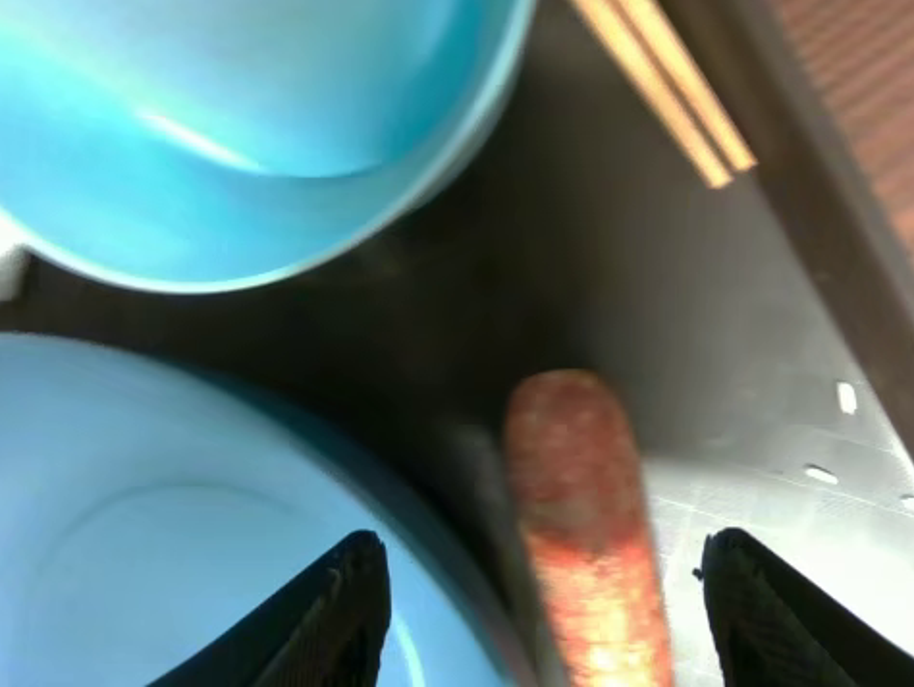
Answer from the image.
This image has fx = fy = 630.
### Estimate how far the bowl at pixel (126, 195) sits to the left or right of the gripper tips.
left by 3.1 in

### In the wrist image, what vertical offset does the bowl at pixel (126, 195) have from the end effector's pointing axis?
up by 1.8 in

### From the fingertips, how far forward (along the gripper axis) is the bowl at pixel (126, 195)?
about 1.9 in

